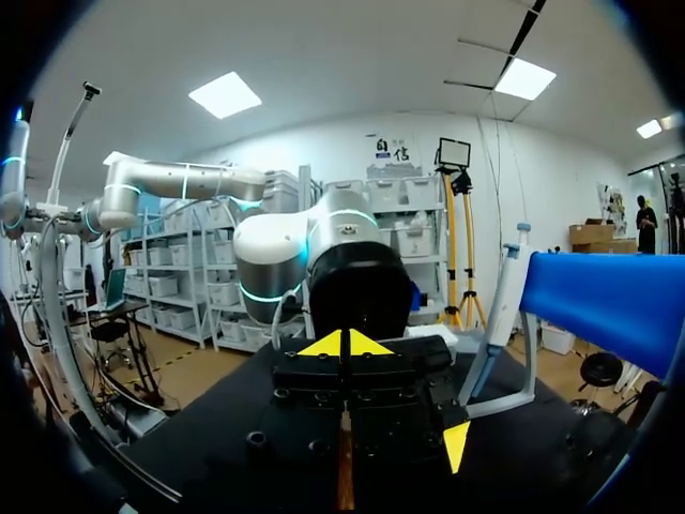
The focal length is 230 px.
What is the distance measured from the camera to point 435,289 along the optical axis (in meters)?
2.187

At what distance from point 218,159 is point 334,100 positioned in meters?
1.803

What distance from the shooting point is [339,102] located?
2076mm

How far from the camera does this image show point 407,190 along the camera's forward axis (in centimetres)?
176.8

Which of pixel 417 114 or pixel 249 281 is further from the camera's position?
pixel 417 114

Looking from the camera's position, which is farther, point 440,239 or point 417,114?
point 417,114

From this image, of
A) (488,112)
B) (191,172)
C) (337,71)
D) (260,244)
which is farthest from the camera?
(488,112)

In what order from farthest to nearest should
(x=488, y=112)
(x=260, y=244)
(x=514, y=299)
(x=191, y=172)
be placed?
(x=488, y=112), (x=191, y=172), (x=260, y=244), (x=514, y=299)

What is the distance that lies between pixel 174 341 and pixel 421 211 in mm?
3151

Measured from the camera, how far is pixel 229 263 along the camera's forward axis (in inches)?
80.27

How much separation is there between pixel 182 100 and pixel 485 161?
3421 mm

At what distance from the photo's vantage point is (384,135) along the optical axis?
2306mm

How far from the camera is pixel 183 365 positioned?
1570mm

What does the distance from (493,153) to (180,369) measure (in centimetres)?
411.1

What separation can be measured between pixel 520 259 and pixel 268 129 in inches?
119.21

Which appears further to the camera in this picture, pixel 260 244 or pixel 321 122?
pixel 321 122

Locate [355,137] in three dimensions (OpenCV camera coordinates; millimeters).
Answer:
(97, -1286, 2353)

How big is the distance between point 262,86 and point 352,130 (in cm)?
114.8

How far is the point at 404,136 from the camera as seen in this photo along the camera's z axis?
7.468ft

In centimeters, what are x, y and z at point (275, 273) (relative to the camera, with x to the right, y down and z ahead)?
(-9.3, 3.0, 28.2)

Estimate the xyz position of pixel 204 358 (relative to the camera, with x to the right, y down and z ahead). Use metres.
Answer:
(-1.481, 1.121, 1.811)

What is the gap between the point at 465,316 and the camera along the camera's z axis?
2.011 m

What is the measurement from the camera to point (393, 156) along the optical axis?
2292 millimetres
